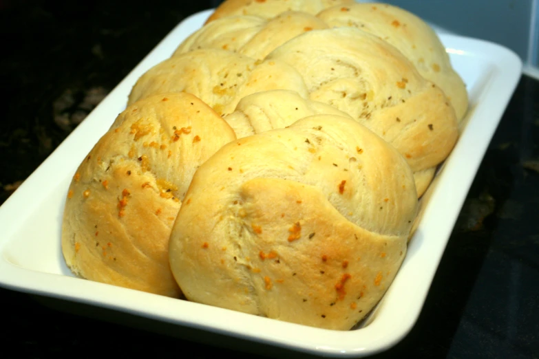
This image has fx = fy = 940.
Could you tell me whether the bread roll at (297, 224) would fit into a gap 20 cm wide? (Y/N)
Y.
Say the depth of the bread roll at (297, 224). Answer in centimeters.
36.3 cm.
